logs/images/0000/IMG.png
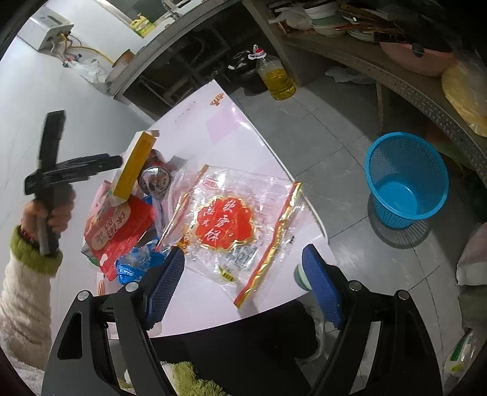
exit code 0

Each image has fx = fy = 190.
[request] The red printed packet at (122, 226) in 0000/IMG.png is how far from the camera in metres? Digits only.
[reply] 0.258
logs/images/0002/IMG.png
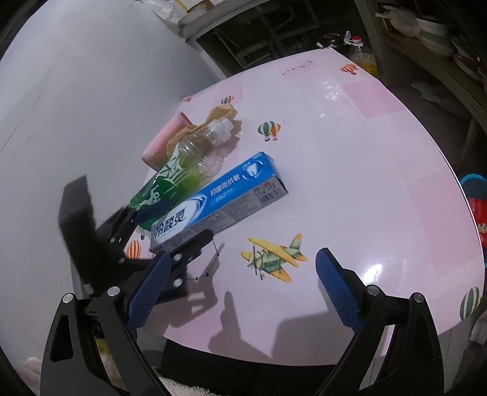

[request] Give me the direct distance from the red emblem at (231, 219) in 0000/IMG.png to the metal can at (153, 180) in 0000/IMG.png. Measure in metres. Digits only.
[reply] 0.184
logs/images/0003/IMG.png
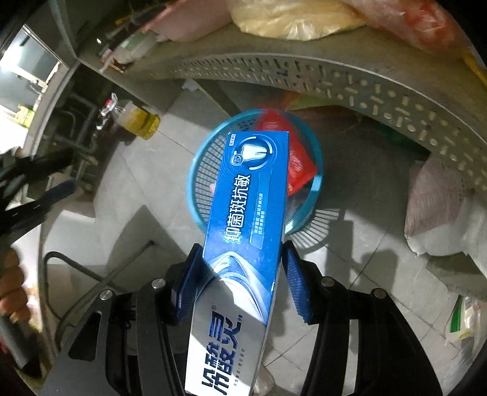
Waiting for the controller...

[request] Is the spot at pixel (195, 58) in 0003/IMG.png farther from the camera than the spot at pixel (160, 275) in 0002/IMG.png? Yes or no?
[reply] Yes
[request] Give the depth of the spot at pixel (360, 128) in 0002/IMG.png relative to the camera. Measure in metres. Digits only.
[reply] 0.187
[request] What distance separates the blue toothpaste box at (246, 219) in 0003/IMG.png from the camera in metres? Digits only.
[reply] 0.103
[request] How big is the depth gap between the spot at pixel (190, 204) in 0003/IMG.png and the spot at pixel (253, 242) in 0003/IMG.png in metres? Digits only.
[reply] 0.243
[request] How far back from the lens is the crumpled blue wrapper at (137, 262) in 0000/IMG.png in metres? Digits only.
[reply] 0.196
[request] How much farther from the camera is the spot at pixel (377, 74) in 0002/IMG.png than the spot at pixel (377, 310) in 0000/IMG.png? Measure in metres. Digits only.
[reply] 0.590
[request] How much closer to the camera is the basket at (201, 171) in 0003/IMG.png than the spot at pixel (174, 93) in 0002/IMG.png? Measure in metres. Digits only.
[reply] 0.314
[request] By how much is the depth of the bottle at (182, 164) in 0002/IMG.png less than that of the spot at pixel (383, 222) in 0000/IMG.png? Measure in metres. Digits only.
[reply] 0.210
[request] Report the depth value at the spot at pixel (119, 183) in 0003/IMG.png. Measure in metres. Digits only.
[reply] 1.047
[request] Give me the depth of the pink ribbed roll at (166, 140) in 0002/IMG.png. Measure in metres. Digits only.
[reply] 0.283
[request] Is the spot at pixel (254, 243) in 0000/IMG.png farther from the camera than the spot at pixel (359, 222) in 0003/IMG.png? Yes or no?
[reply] No
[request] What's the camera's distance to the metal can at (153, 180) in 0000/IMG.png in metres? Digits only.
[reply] 0.301
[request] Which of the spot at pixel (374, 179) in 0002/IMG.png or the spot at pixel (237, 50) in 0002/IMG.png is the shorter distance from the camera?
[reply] spot at pixel (374, 179) in 0002/IMG.png
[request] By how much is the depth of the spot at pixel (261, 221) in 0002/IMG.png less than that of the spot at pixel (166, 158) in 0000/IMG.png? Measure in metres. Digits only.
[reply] 0.188
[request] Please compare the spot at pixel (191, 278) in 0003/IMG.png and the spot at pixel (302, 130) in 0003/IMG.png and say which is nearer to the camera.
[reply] spot at pixel (191, 278) in 0003/IMG.png
